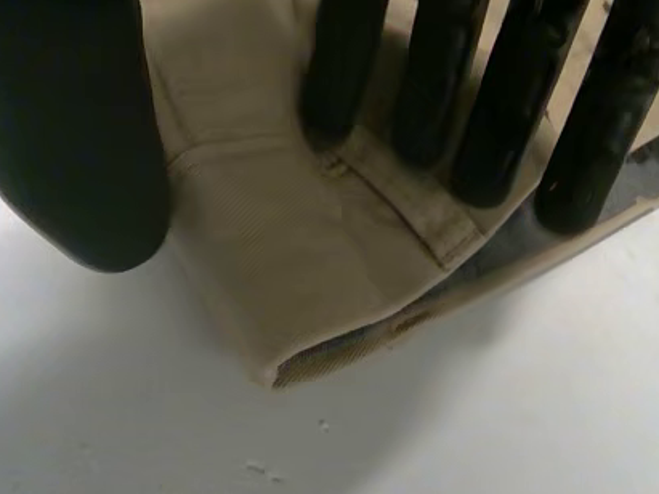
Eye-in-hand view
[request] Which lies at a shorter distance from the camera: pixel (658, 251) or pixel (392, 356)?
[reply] Pixel (392, 356).
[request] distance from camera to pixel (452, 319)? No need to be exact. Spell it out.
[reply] Sixteen centimetres.
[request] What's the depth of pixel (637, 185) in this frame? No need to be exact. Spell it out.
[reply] Twenty-three centimetres.
